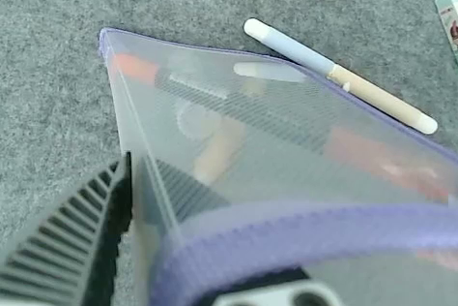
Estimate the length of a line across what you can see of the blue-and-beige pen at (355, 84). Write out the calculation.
Real span ≈ 14.1 cm
Endpoints: (244, 22), (436, 130)
Apparent span = sqrt((436 - 244)^2 + (130 - 22)^2) = 220 px
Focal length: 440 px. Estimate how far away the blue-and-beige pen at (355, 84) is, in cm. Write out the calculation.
Depth = focal length * real span / apparent span = 440 * 14.1 / 220 = 28.2 cm
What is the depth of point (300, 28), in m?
0.29
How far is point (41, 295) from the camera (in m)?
0.08
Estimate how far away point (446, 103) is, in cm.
29.8
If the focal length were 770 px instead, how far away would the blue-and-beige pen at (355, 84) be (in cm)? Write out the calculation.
Depth = focal length * real span / apparent span = 770 * 14.1 / 220 = 49.4 cm
